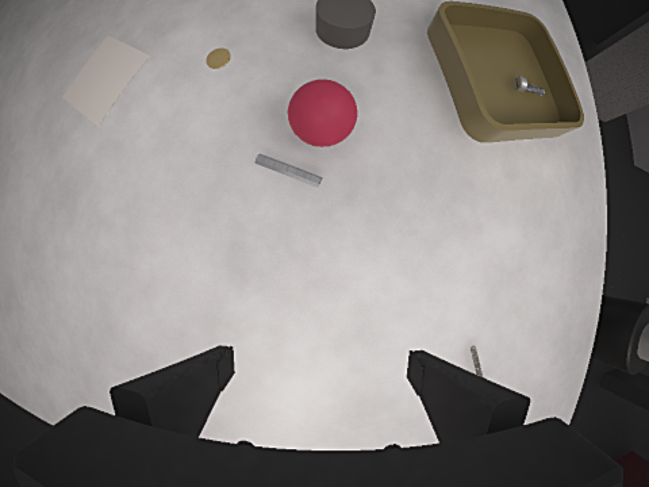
which direction should the robot hand go, and how much, to face the cap seen at (344, 22) straight on
Measure in inches. Answer: Shift it 0.6 inches right and 8.6 inches up.
Please say if the coin seen at (218, 58) is on the left or right of the tool. Answer: Left!
Are my fingertips within 20 inches of the bolt seen at (522, 85)? True or false? Answer: true
